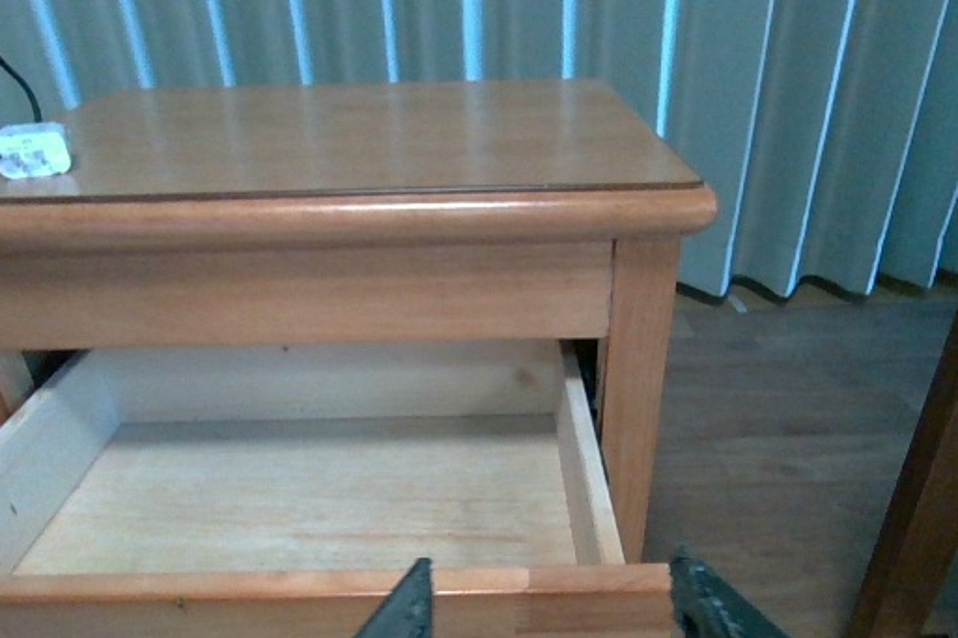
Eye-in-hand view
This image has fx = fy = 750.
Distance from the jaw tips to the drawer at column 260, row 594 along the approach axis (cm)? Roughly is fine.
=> 13 centimeters
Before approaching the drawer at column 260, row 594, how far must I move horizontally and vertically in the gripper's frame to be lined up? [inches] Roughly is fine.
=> Left 4 inches, down 5 inches
